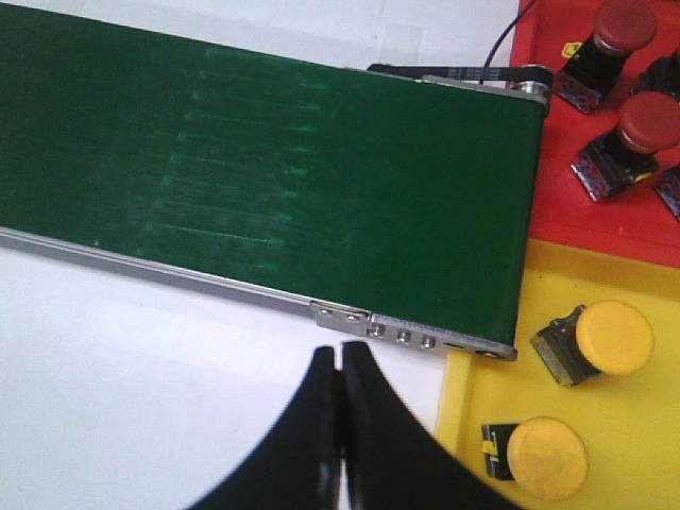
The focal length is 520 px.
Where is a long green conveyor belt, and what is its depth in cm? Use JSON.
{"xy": [324, 186], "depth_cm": 30.8}
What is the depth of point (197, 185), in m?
0.310
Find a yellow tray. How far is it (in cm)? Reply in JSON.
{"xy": [624, 417], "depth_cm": 32.7}
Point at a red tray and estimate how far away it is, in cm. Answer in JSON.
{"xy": [631, 225], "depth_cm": 36.3}
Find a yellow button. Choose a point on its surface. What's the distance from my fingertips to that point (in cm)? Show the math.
Where the fingertips would meet: at (349, 386), depth ≈ 11.7 cm
Yellow button: at (614, 337), depth ≈ 26.9 cm
Forward = object depth − fingertip depth = 26.9 − 11.7 = 15.2 cm
Right of the fingertips ≈ 13.9 cm
Down from the fingertips ≈ 1.6 cm
Total distance = √(forward² + right² + down²) = √(15.2² + 13.9² + 1.6²) = 20.7 cm
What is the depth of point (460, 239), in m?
0.295
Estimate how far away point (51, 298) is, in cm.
36.5
